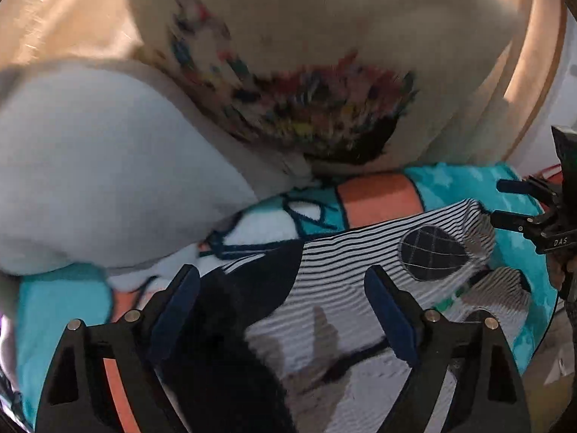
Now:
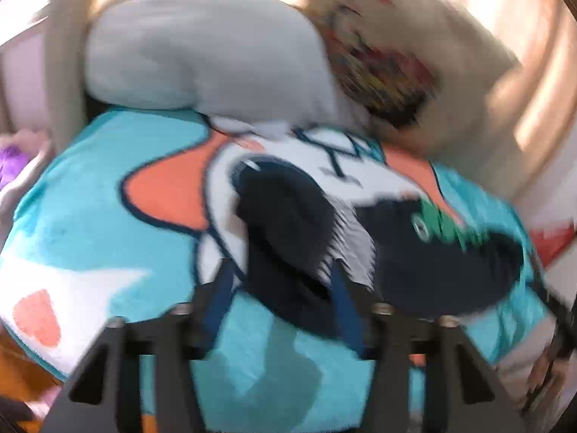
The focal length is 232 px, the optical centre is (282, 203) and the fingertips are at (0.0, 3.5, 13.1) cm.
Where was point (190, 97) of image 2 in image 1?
[69, 260]
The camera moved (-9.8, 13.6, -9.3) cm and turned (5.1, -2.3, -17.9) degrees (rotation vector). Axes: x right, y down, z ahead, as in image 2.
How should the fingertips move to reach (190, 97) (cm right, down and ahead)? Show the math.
In image 1: (69, 260)
Lens distortion: too large to triangulate
Estimated depth ~ 26.1 cm
Right of the camera ~ -11.9 cm
Down from the camera ~ -13.6 cm
Offset = (right, down, depth) - fingertips = (-11.9, -13.6, 26.1) - (0.0, 3.5, 13.1) = (-11.9, -17.1, 13.0) cm
Is that point where the fingertips would close? no
